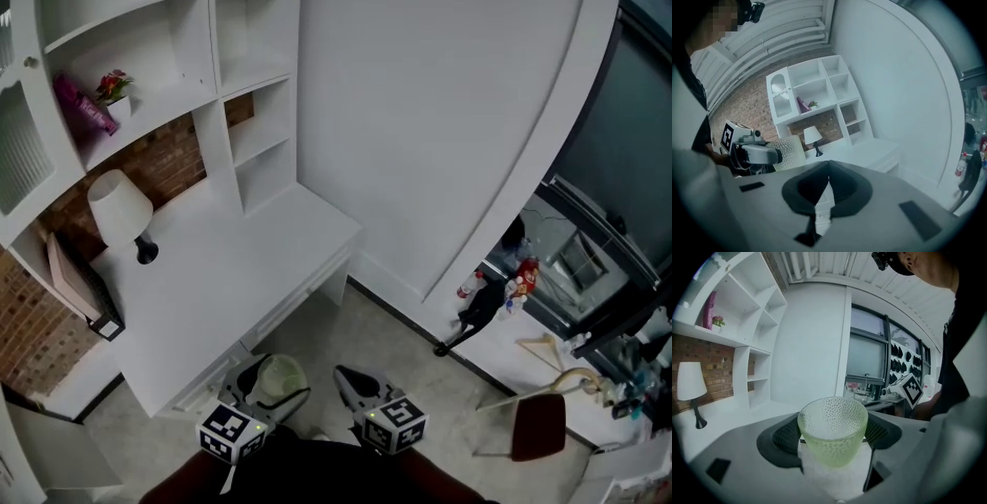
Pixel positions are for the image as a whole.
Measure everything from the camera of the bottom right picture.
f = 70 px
<question>What is the depth value of the cup at (833, 429)? Give it in m. Digits only.</question>
<answer>0.099</answer>
<question>Is point (782, 422) more in the foreground than point (858, 357)? True or false?</question>
<answer>True</answer>
<question>Compute the depth of point (818, 342) in camera coordinates. Give it in m. Digits only.</question>
<answer>0.829</answer>
